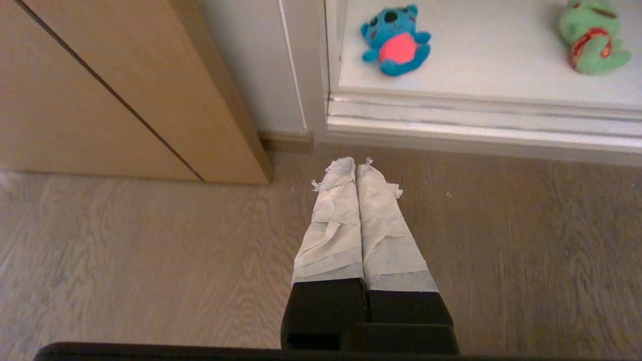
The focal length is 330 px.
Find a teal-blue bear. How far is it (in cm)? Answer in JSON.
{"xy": [396, 41], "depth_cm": 70.2}
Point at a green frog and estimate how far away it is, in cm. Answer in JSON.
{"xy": [592, 37], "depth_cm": 67.8}
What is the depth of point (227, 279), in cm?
67.8
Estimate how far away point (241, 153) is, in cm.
59.1
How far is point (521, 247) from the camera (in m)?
0.673
